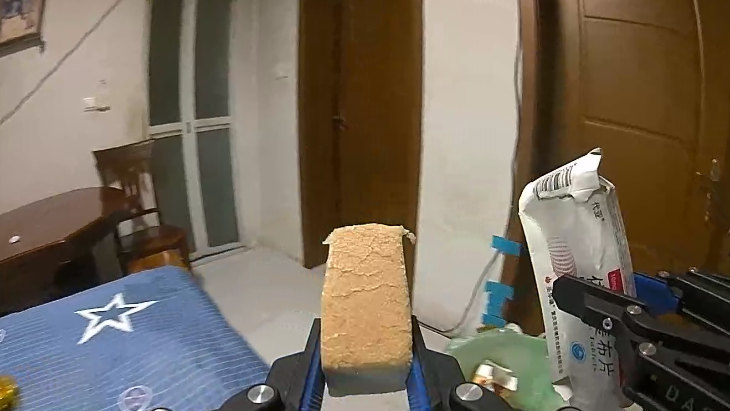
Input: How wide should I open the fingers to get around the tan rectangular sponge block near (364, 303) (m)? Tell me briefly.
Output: Around 0.028 metres, I'd say.
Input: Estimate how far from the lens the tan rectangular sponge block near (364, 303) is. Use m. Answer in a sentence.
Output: Its depth is about 0.107 metres.
